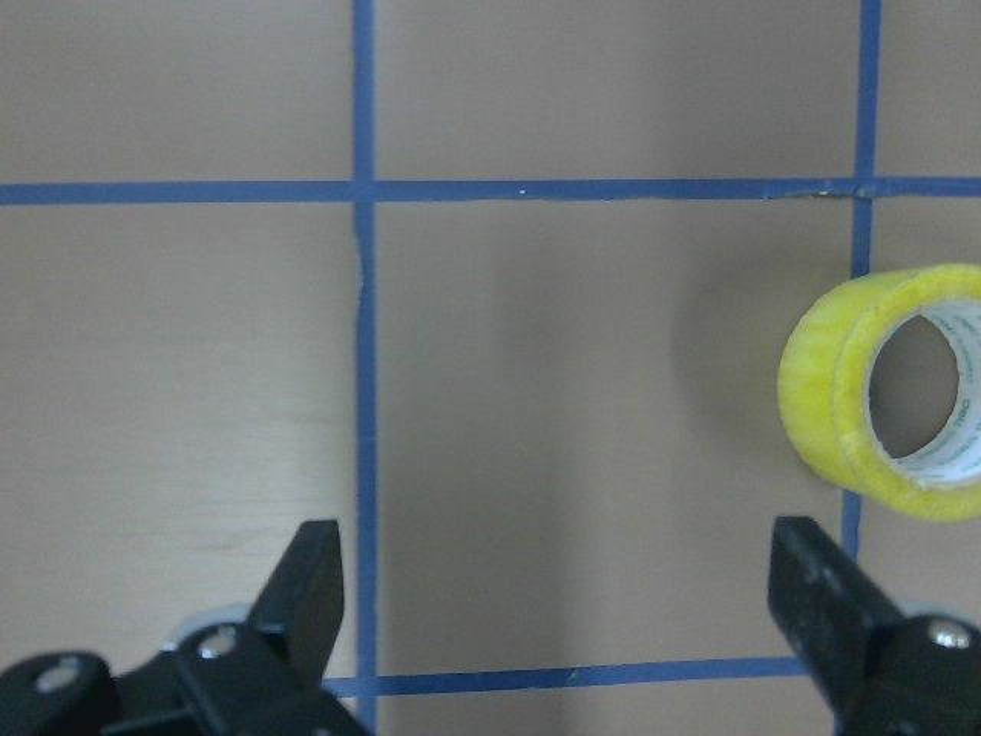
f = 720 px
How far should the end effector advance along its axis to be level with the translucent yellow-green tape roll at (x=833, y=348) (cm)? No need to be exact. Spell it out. sixteen centimetres
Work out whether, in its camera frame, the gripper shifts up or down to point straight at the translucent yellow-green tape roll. up
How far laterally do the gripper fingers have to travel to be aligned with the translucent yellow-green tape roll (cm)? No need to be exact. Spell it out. right: thirteen centimetres
